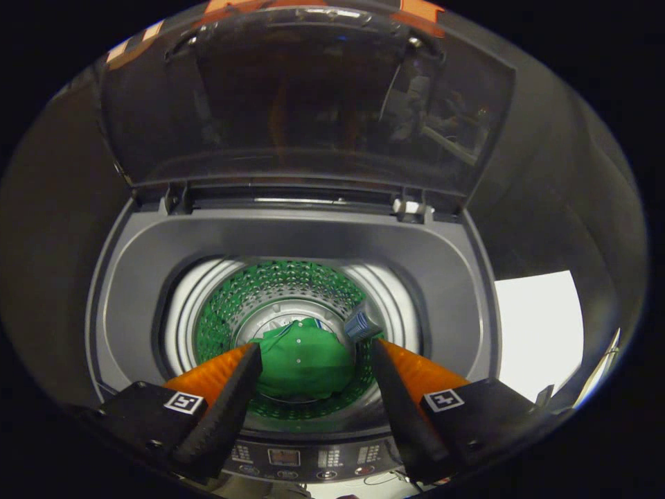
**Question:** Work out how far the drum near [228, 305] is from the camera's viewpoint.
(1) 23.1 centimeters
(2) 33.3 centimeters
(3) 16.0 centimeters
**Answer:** (1)

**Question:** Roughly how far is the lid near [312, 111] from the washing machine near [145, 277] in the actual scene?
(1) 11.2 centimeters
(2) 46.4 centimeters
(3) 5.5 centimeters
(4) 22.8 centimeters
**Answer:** (4)

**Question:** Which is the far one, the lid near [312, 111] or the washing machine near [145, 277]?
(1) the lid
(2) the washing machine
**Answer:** (2)

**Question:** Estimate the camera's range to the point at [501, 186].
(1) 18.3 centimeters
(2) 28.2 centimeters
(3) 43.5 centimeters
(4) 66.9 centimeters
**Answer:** (4)

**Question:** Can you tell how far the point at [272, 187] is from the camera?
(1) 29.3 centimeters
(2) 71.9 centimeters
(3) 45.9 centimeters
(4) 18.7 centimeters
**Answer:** (4)

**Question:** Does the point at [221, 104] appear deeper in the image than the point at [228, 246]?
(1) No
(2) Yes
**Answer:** (1)

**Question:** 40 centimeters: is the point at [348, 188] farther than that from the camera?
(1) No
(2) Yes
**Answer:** (1)

